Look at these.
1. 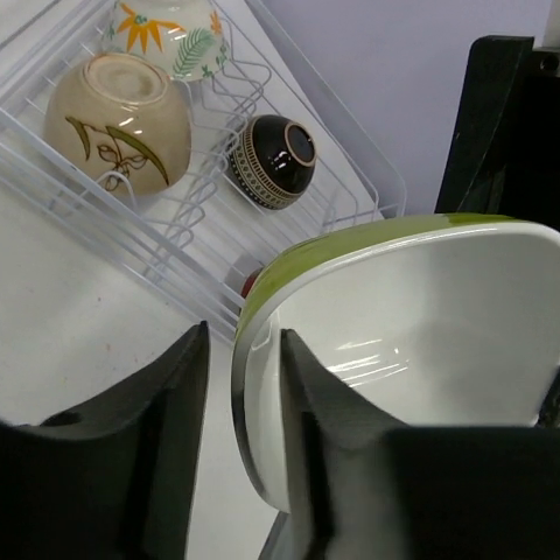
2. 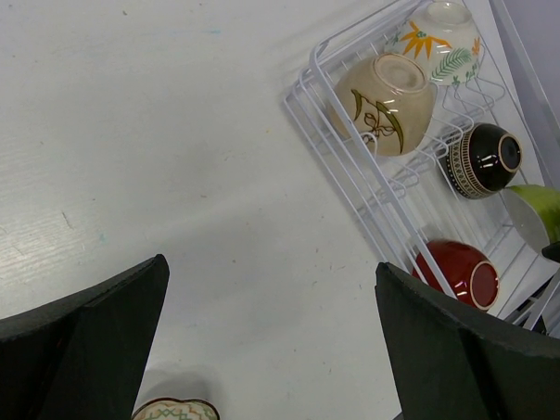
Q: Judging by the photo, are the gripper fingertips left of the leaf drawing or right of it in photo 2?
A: left
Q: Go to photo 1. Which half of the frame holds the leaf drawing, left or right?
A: left
